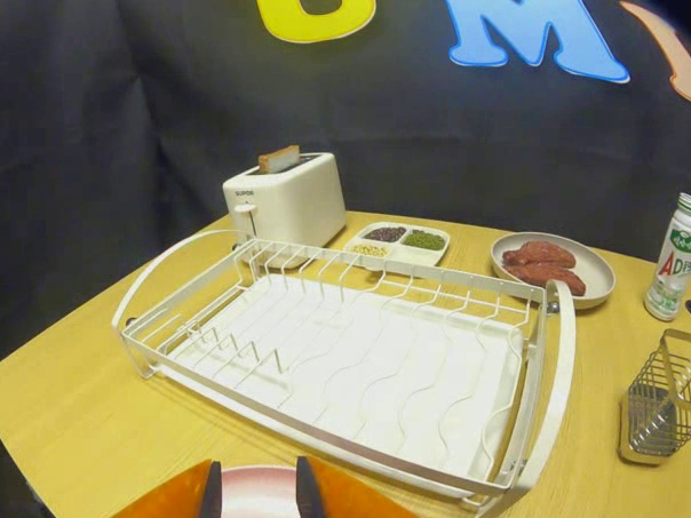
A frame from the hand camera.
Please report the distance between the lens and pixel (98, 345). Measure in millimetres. Roughly 418 millimetres.
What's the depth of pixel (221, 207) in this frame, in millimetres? Roughly 998 millimetres.
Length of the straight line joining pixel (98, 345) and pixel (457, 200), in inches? Roughly 27.1 inches.
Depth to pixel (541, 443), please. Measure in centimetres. Roughly 14.8 centimetres.
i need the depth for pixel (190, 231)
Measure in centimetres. Roughly 109.9 centimetres.
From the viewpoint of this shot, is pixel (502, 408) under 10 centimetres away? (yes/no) No.
